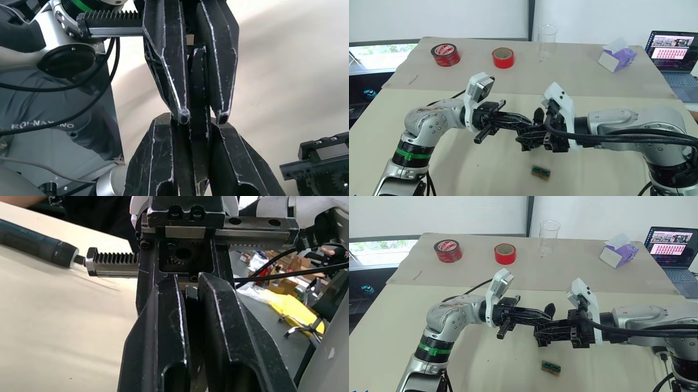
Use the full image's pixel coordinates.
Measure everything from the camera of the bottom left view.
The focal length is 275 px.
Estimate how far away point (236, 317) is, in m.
0.066
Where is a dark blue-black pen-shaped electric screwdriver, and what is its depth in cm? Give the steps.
Pixel: (20, 239)
Edge pixels: (18, 250), (26, 228)
Size in pixels = √((26 - 18)² + (250 - 228)²) = 23 px
True size ≈ 3.8 cm
Distance from the camera = focal length × true size / size in pixels = 275 × 3.8 / 23 = 45.4 cm
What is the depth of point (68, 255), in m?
0.447
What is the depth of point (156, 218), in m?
0.124
